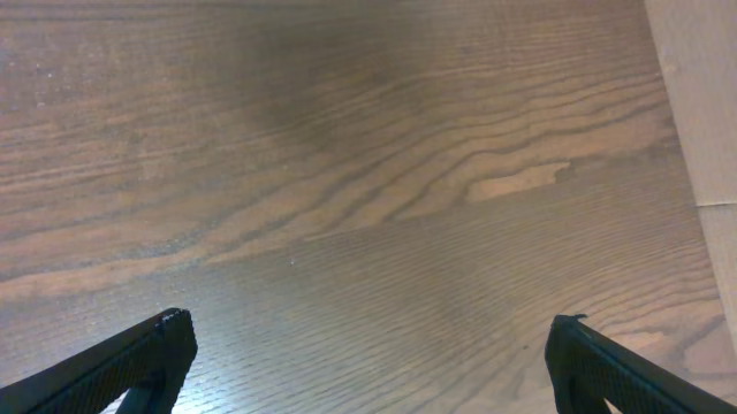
### Report the depth value at the point at (525, 370). A rough figure will do.
336 mm

### Report the depth value at the point at (427, 215). A rough figure will do.
327 mm

### Report the depth value at the point at (620, 269). A rough figure will do.
373 mm

